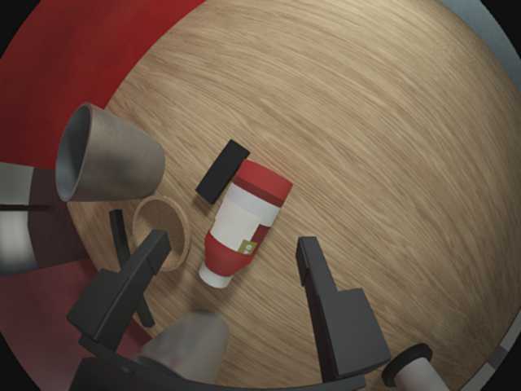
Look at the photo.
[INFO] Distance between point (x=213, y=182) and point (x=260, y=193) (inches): 3
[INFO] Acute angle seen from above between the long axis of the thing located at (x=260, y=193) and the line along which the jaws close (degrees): 63
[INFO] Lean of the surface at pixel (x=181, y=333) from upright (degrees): 4
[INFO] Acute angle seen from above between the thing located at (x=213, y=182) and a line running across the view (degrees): 53
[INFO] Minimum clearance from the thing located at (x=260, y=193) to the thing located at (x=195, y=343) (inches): 2
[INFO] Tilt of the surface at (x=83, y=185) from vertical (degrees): 0
